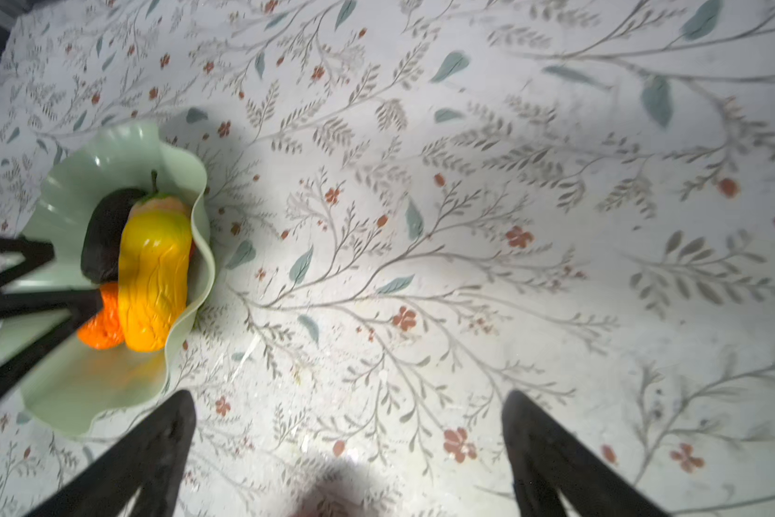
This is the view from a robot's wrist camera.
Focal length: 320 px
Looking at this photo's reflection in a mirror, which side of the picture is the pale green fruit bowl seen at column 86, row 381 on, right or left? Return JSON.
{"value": "right"}
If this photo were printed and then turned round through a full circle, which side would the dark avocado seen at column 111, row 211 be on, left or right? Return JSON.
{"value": "left"}
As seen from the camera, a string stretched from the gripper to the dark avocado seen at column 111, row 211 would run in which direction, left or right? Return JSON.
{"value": "left"}
